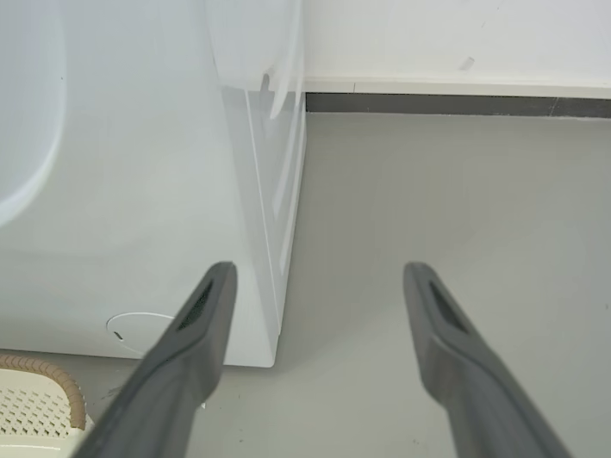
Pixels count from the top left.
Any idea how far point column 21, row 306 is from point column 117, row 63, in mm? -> 315 mm
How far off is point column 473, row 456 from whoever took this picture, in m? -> 0.069 m
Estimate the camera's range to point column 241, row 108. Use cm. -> 28.2 cm
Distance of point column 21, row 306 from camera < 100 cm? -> Yes
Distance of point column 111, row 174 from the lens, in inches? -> 11.0 in
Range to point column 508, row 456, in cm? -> 6.3 cm
